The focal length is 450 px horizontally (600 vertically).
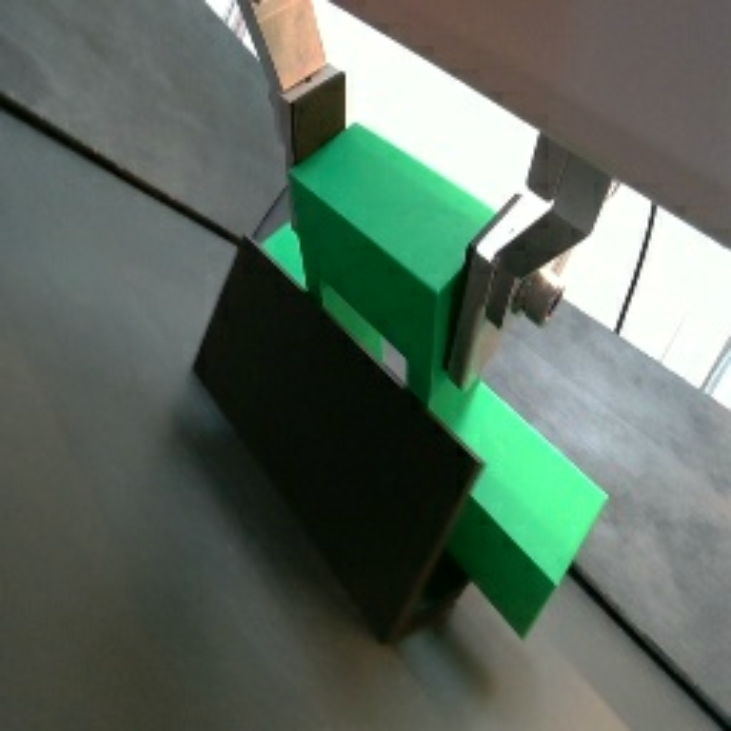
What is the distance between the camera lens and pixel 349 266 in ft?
0.46

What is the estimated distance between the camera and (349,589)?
5.40 inches

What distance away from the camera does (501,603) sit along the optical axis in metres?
0.16

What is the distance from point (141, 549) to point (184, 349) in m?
0.11

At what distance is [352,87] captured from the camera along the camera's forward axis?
0.76m

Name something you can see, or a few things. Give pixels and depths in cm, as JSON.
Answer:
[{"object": "block", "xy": [424, 329], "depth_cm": 12.5}]

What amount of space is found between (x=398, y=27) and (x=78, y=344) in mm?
130

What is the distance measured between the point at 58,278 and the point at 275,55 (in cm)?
11.4

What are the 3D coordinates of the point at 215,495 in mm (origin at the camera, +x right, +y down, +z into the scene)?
(-42, 29, 134)

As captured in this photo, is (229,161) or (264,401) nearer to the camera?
(264,401)

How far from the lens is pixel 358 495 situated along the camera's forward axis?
0.459 feet

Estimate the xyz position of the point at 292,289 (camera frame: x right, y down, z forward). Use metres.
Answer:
(-0.024, -0.022, 0.165)

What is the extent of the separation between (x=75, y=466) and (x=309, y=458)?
0.07 m

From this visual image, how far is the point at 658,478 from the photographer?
342 millimetres

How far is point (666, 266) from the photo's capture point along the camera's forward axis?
48.5 cm

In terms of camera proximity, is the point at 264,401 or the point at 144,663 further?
the point at 264,401

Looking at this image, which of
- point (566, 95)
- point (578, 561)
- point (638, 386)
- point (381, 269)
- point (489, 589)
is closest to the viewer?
point (566, 95)

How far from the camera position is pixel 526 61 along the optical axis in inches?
2.55
